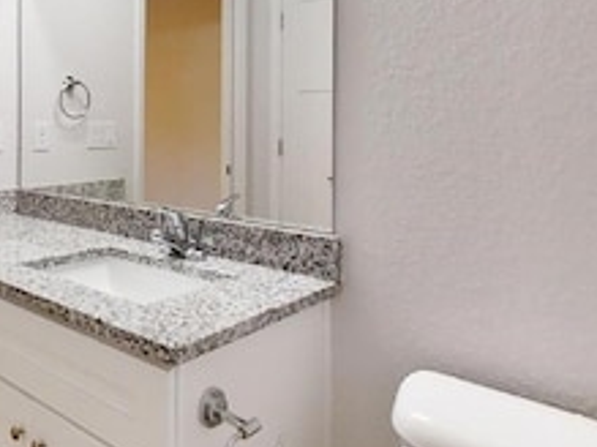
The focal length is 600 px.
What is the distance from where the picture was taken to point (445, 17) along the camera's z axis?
1236 mm

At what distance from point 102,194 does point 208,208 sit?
431 millimetres

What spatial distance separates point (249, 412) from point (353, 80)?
27.8 inches

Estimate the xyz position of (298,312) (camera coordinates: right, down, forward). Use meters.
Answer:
(-0.03, 0.17, 1.33)

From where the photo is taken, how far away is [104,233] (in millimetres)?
1806

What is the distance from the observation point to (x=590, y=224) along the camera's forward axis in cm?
120

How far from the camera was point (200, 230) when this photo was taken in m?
1.61

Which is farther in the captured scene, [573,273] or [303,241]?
[303,241]

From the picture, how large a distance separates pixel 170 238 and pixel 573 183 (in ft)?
2.89

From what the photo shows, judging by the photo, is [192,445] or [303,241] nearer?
[192,445]

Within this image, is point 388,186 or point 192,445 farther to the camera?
point 388,186

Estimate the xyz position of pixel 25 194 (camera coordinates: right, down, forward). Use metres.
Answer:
(-0.98, -0.09, 1.99)

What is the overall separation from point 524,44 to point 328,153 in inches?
17.2

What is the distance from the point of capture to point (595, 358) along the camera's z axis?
123 cm

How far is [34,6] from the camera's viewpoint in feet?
6.22

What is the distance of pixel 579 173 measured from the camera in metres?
1.19

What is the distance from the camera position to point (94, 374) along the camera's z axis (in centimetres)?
109

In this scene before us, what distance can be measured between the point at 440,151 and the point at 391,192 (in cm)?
13

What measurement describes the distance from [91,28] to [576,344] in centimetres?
152

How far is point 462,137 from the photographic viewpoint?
4.14 feet

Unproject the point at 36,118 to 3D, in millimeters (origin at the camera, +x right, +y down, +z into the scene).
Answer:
(-939, -367, 1963)
